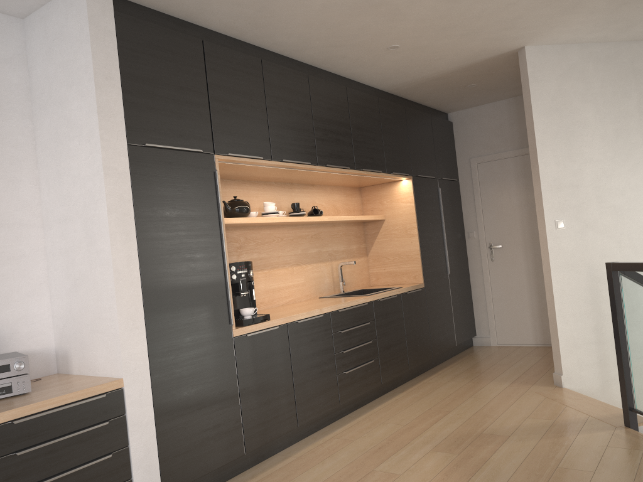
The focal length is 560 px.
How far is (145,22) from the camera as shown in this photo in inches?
118

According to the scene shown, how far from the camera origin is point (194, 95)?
3.23 m

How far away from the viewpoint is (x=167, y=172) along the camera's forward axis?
3.02 meters

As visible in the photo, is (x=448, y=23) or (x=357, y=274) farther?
(x=357, y=274)

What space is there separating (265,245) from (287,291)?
0.46 m

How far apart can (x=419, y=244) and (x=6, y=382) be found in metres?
3.82

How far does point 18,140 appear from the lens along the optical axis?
2976 mm

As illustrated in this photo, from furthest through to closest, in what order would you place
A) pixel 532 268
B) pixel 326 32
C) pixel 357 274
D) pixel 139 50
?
pixel 532 268
pixel 357 274
pixel 326 32
pixel 139 50

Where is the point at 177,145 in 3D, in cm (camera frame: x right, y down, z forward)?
(-80, -53, 309)

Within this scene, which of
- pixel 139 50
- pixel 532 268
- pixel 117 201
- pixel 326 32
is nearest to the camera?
pixel 117 201

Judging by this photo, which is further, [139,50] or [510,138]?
[510,138]

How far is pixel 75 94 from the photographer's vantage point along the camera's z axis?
2.80 m

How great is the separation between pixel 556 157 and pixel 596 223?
2.02ft

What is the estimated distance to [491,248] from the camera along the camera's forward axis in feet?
20.4

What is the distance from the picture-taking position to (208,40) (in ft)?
11.3

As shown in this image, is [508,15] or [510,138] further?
[510,138]

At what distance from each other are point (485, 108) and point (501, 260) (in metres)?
1.71

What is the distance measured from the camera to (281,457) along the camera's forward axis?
11.4 feet

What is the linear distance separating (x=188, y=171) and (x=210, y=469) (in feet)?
5.41

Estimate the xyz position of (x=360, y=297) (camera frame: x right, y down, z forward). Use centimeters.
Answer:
(32, 46, 460)

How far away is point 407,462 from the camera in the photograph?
3195mm

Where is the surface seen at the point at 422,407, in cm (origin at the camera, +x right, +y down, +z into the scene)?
(76, 126, 422)

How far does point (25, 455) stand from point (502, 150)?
5.34 meters
